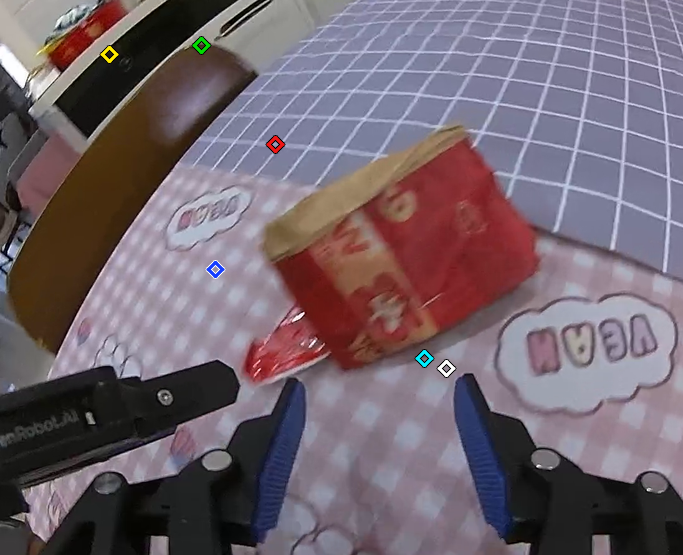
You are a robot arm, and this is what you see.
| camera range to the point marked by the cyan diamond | 18.5 cm |
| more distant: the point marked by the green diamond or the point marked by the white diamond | the point marked by the green diamond |
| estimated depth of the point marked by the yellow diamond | 77.2 cm |
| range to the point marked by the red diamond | 33.1 cm |
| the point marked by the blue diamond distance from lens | 27.7 cm |
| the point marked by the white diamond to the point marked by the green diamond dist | 51.9 cm |
